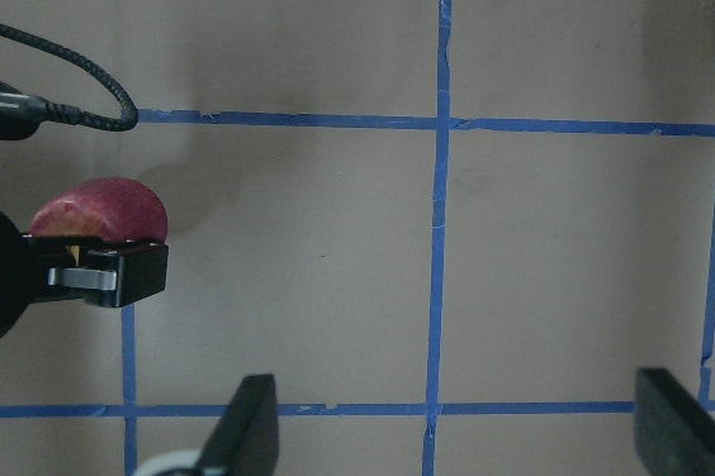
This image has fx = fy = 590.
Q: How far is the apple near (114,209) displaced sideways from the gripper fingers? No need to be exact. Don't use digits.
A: Twenty centimetres left
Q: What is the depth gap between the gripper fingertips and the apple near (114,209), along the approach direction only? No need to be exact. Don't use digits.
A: Twenty-one centimetres
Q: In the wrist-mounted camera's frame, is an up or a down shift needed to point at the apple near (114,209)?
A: Up
